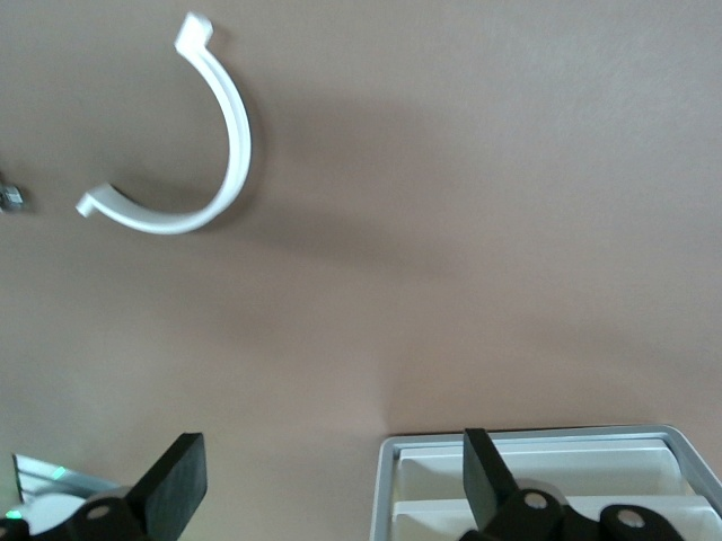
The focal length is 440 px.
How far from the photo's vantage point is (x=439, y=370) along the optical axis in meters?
0.415

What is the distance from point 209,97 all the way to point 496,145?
8.77 inches

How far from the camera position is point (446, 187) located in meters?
0.342

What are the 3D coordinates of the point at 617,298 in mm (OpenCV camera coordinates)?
(210, 19, 360)

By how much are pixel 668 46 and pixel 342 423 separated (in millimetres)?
418

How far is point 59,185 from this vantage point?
38.7 centimetres

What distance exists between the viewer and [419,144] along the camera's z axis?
33.1 cm

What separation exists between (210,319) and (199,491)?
0.301m

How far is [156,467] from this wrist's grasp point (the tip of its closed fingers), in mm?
64

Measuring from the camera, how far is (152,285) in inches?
16.49

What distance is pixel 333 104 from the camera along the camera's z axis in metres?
0.326

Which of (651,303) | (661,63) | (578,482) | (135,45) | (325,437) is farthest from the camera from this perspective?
(325,437)

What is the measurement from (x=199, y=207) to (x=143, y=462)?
1.162 feet

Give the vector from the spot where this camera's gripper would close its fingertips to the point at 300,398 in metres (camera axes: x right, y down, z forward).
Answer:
(-0.056, 0.066, 0.291)

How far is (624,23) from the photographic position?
0.922ft

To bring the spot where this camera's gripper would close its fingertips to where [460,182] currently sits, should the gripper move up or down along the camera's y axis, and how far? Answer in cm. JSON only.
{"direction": "up", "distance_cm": 13.4}

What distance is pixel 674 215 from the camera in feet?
1.073

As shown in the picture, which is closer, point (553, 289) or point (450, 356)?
point (553, 289)

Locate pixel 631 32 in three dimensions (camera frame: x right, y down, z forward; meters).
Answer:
(0.174, -0.159, 0.282)

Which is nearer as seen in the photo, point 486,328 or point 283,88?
point 283,88

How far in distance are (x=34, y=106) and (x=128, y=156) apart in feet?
0.274

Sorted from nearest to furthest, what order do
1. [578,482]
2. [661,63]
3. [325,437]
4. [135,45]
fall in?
[661,63] < [135,45] < [578,482] < [325,437]

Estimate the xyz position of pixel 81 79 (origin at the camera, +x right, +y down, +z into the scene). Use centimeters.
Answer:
(-22.4, -15.6, 34.4)

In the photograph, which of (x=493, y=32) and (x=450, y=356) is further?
(x=450, y=356)

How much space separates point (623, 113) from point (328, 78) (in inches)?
8.26

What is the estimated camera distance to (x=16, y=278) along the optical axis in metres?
0.438

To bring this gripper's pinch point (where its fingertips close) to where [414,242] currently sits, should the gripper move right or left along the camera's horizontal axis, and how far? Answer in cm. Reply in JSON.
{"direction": "right", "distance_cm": 5.2}
